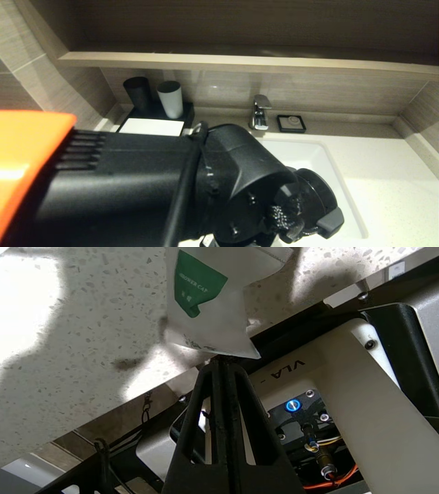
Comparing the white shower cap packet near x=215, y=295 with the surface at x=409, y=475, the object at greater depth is the surface at x=409, y=475.
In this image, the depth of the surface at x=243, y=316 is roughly 17.9 cm.
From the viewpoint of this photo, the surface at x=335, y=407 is 23.6 cm away.
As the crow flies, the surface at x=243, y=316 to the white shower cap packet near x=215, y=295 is 3.1 cm.
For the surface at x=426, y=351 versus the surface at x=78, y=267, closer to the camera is the surface at x=78, y=267.
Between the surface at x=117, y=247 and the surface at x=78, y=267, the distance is 2.6 cm.
